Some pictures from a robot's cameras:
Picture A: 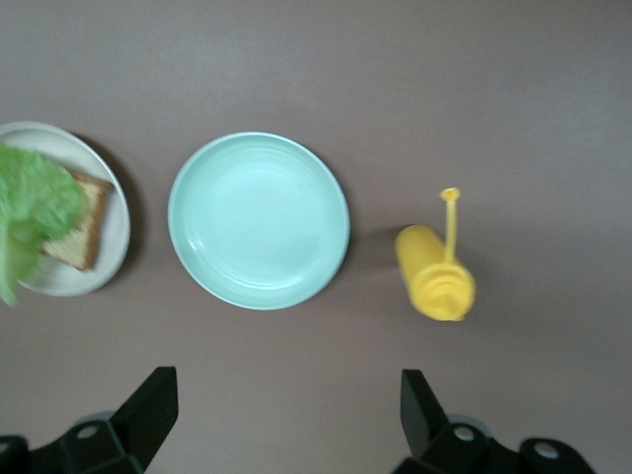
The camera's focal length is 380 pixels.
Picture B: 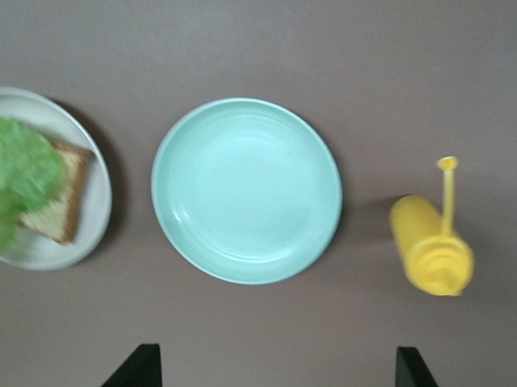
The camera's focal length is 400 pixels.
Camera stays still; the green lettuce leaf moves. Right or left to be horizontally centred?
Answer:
Right
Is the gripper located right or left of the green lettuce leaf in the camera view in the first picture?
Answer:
Right
